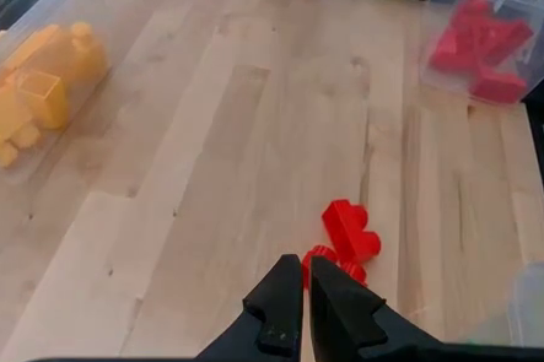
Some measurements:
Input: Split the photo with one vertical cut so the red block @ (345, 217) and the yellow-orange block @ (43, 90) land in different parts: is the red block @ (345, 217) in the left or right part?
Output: right
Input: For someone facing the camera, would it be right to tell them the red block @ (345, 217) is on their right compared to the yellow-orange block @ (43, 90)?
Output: no
